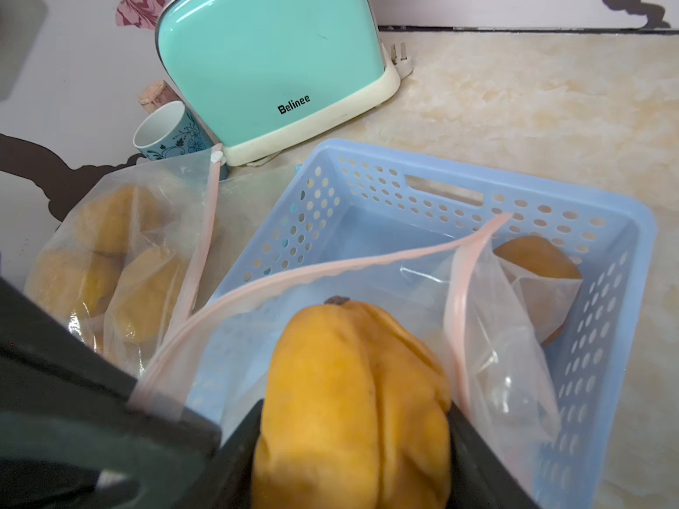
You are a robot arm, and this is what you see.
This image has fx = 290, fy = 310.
- Which has the lower depth value, pixel (606, 81) or the basket seen at (640, 249)?
- The basket seen at (640, 249)
- Are the camera and pixel (140, 466) less than 30 millimeters apart? (yes/no)
- No
- Is pixel (266, 66) in front of pixel (364, 442), as seen from the camera? (yes/no)
- No
- Let me know the depth of pixel (385, 399). (Unit: millimeters) Roughly is fine.
- 69 millimeters
- What is the true 3D distance from the basket seen at (640, 249) to pixel (140, 466) (millimeters)? Roughly is fine.
- 230 millimeters
- How far from the camera would you say pixel (621, 211) is (millimeters)? Roughly is fine.
- 164 millimeters
